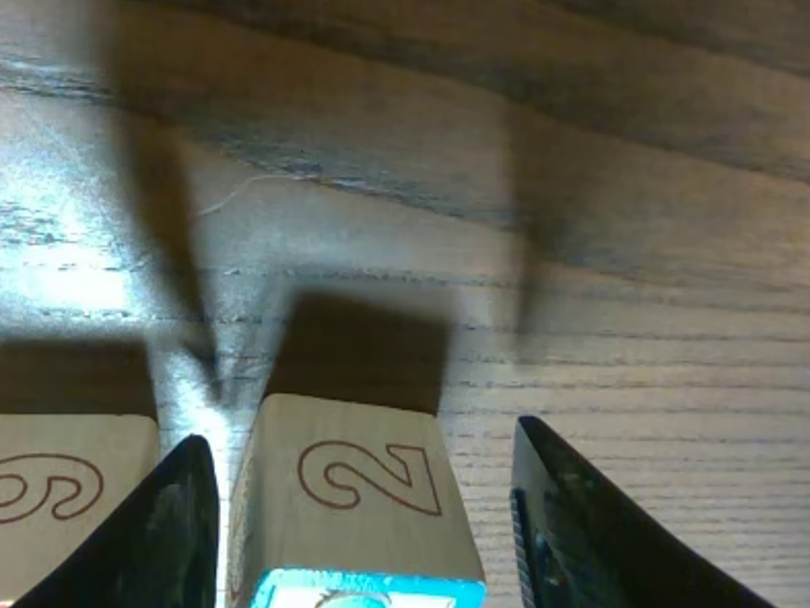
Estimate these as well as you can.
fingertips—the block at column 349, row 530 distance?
Approximately 1.1 centimeters.

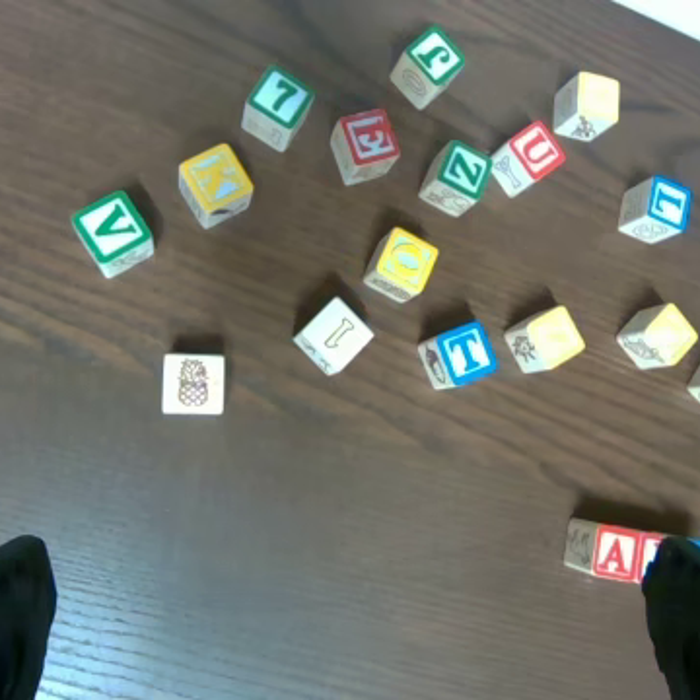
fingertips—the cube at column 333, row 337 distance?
Approximately 25.2 centimeters.

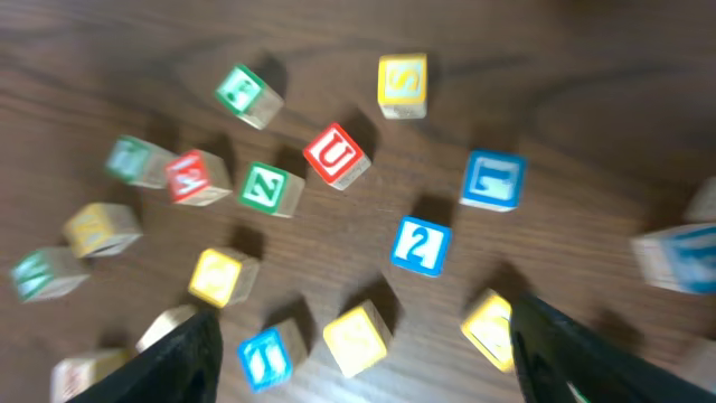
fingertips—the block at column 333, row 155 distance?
Approximately 15.3 centimeters.

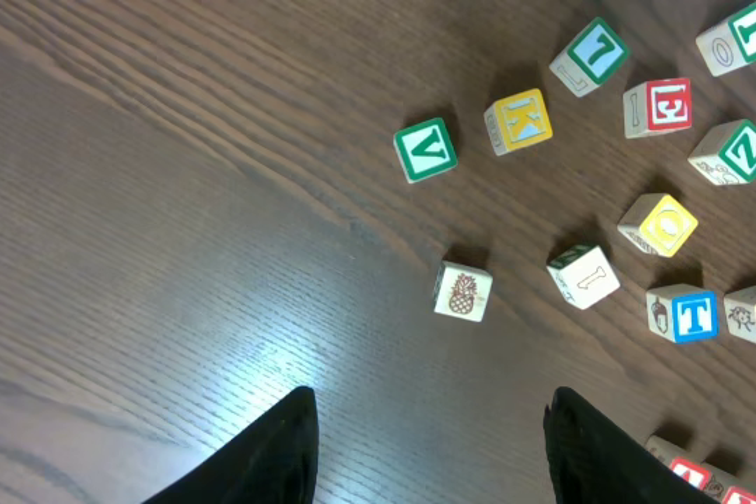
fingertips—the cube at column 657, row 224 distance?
Approximately 24.4 centimeters.

